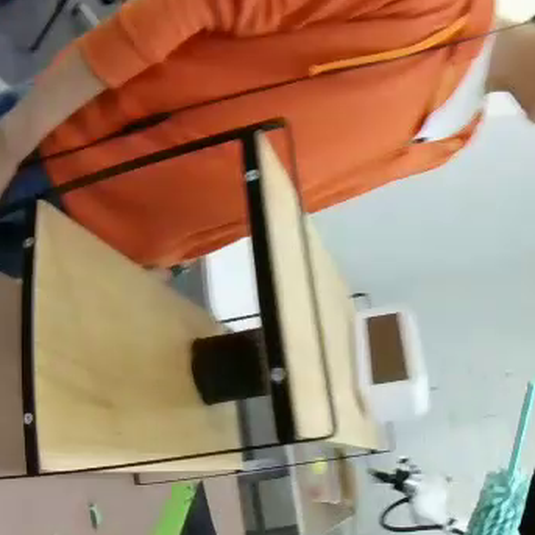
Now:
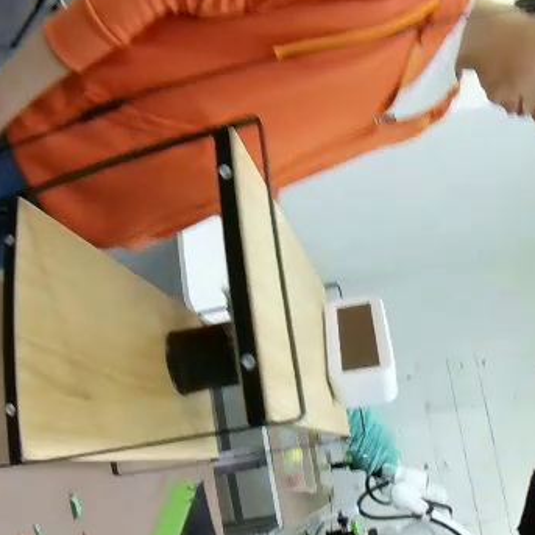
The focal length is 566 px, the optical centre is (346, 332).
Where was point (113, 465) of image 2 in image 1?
[134, 476]
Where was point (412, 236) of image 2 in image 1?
[438, 247]
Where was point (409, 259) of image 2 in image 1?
[435, 271]
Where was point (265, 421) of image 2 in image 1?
[295, 438]
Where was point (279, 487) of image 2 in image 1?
[302, 498]
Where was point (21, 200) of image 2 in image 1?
[41, 202]
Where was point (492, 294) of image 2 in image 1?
[517, 306]
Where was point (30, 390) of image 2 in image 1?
[49, 398]
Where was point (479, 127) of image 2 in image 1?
[506, 137]
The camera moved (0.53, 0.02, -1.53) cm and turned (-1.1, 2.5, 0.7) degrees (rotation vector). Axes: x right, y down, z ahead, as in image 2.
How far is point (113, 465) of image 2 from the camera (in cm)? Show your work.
Match in image 1: (134, 476)
Lens distortion: too large to triangulate
Depth by eye: about 74.1 cm
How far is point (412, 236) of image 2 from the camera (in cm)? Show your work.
Match in image 1: (438, 247)
Lens distortion: small
Corrected for the turn = (438, 247) rotated by (1.1, -2.5, -0.7) degrees = (412, 235)
Disparity in y = 235 - 236 = -1 px, too small to triangulate
Depth by eye: about 355.9 cm
